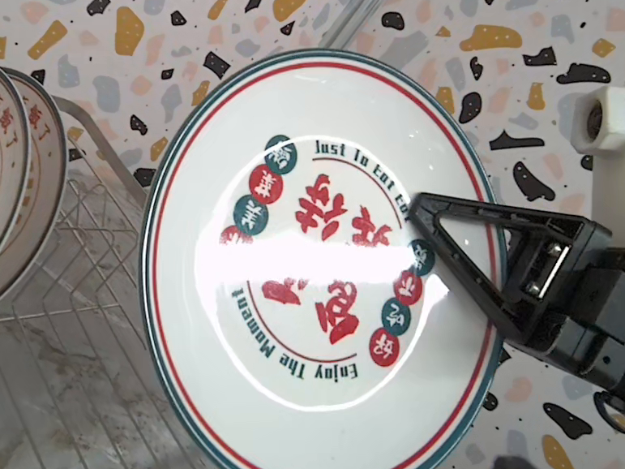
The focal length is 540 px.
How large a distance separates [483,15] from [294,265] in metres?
0.632

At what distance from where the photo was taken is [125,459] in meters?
0.414

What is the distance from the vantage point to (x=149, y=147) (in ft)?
2.532

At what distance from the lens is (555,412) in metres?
0.696

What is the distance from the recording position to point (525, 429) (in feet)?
2.324

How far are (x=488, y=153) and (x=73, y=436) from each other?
0.601 meters

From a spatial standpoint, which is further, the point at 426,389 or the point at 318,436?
the point at 426,389

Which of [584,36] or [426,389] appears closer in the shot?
[426,389]

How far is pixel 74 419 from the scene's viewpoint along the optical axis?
0.403 m

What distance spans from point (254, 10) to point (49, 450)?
57.1cm

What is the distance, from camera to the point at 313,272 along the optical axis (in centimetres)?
27.3

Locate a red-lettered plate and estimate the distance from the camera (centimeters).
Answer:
[317,281], 27.3 centimeters

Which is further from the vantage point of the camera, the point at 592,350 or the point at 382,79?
the point at 382,79

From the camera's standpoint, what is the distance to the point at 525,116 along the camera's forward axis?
0.750 m

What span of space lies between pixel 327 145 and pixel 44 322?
310 millimetres

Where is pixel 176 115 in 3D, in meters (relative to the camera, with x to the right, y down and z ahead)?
(-0.203, -0.162, 0.763)

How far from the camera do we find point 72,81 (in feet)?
1.968

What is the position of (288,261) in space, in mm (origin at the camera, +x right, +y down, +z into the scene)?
(-14, 12, 267)
